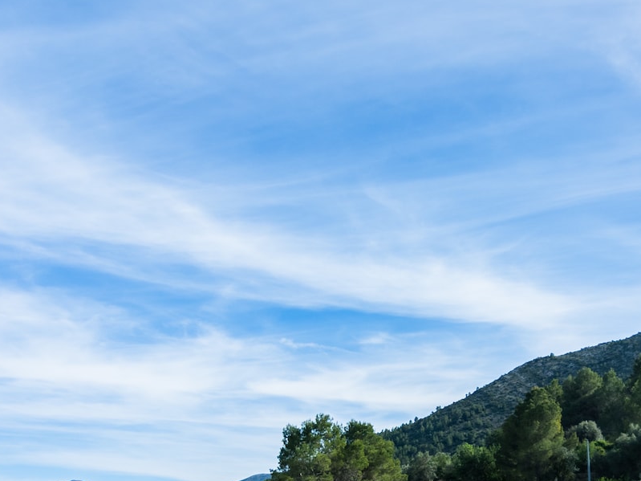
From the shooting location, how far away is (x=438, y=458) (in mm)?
56473

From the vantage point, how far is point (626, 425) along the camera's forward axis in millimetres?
48697

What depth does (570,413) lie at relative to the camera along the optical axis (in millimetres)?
55771

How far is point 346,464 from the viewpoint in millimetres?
42867

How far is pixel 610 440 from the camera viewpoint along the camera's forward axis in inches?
1912

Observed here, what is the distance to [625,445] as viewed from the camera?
4061cm
